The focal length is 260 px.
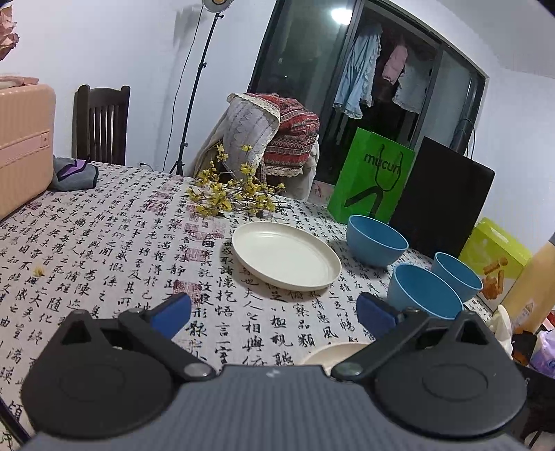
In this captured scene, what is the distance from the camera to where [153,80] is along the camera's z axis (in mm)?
1311

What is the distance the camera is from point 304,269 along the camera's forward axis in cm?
46.8

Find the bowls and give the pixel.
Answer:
[376,239]

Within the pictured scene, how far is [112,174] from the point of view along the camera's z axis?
606mm

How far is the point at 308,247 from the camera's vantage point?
1.764ft

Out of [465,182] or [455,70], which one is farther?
[455,70]

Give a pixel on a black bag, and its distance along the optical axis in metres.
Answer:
(442,194), 0.655 metres

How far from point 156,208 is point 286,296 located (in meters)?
0.333

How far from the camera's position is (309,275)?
453 mm

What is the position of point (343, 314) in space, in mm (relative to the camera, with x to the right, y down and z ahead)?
(109, 133, 385)

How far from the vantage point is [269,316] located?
0.341 meters

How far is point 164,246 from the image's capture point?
16.22 inches

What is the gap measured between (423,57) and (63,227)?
3511 mm

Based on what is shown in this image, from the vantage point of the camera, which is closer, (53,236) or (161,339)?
(161,339)

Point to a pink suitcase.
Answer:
(24,146)

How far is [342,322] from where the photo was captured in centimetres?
36.7

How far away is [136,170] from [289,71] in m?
1.725

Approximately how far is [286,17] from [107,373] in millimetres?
2351

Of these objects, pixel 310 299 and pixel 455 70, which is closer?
pixel 310 299

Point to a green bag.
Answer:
(371, 177)

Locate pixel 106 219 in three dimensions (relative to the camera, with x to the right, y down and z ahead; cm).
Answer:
(-31.8, -2.1, 41.9)
